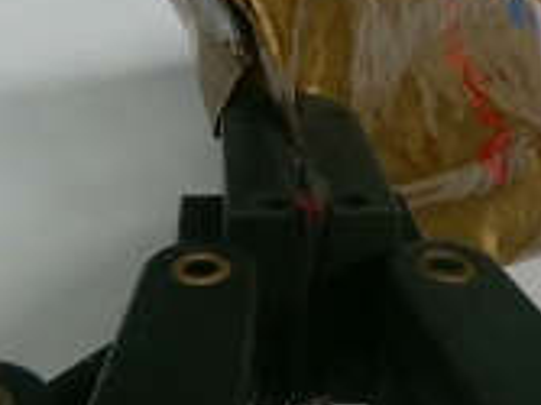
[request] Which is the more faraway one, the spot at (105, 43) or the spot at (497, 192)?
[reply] The spot at (105, 43).
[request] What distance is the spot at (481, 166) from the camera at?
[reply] Roughly 5.2 in.
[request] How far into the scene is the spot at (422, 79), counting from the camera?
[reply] Roughly 4.9 in.
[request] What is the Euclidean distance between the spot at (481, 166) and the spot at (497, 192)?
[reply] Roughly 0.3 in.
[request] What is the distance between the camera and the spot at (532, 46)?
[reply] Roughly 6.4 in.
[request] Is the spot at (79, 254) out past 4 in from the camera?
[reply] Yep.
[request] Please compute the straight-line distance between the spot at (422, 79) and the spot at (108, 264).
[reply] Roughly 3.9 in.
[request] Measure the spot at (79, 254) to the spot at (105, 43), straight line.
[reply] Roughly 2.9 in.
